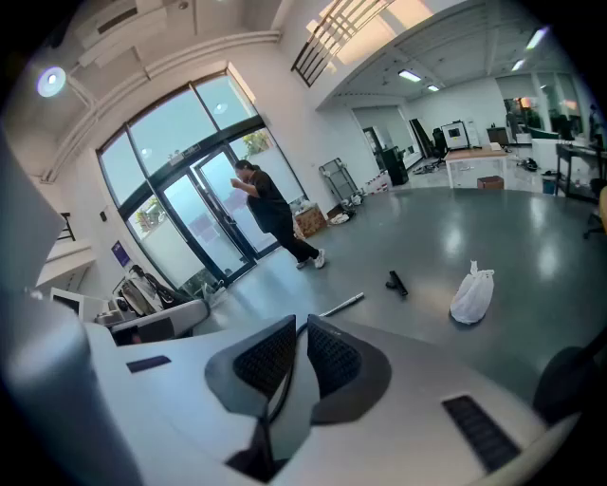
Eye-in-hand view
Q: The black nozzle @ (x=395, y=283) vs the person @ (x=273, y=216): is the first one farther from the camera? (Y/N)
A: N
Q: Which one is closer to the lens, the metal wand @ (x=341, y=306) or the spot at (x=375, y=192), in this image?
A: The metal wand @ (x=341, y=306)
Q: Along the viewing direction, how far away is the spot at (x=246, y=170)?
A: 1.4m
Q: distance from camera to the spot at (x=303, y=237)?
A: 2.8m
